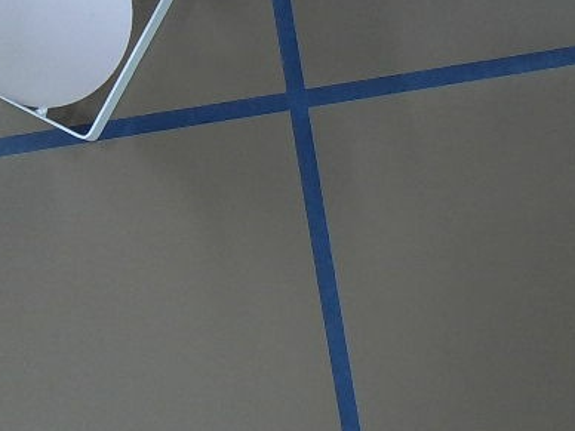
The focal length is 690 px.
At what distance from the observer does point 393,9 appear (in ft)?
1.209

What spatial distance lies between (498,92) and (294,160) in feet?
0.382

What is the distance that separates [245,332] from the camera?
1.221 feet

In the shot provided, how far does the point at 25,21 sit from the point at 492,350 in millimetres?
279

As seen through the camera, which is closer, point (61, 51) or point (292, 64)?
point (61, 51)

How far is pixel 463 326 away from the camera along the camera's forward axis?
37.1 centimetres

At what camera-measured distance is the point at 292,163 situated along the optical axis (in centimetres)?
37.1

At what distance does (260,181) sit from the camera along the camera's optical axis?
371 mm

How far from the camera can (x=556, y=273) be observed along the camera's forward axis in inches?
14.55

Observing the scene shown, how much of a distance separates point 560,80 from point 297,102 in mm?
143

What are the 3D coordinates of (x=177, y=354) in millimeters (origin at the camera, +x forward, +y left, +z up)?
(373, 59, -75)

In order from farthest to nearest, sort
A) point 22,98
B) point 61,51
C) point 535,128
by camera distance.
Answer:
point 535,128 → point 22,98 → point 61,51

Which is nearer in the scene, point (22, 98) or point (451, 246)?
point (22, 98)

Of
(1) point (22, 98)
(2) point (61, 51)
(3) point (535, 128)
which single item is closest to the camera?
(2) point (61, 51)

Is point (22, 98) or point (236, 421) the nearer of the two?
point (22, 98)

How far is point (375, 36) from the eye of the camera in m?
0.369

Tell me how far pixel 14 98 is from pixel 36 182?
0.107m

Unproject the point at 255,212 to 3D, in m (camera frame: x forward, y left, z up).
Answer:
(0.371, 0.017, 0.002)

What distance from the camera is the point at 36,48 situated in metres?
0.241

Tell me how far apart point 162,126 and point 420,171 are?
14.0 cm

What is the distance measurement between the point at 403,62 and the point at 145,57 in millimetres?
138

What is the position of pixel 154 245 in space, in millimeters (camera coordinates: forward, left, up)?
(372, 71, -16)

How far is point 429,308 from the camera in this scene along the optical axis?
0.371 meters
